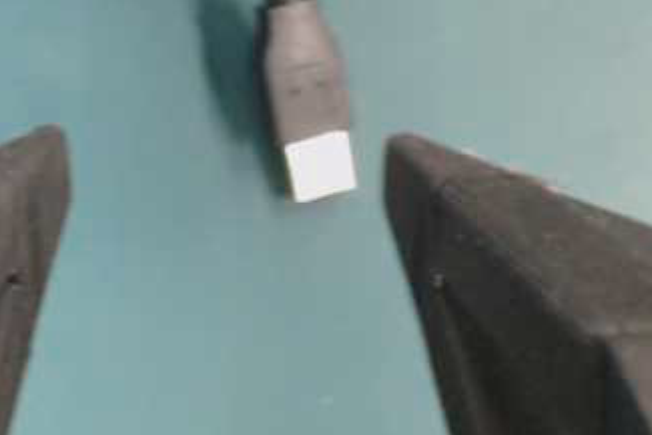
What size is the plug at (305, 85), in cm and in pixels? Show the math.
True span: about 4.0 cm
Endpoints: (292, 0), (324, 196)
Apparent span = sqrt((324 - 292)^2 + (196 - 0)^2) = 199 px
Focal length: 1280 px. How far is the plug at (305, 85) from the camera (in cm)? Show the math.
Distance = focal length * true span / apparent span = 1280 * 4.0 / 199 = 25.7 cm
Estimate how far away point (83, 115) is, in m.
0.256
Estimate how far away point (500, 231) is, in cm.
11.9
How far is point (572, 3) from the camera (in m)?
0.273
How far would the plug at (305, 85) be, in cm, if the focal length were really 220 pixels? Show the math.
Distance = focal length * true span / apparent span = 220 * 4.0 / 199 = 4.4 cm
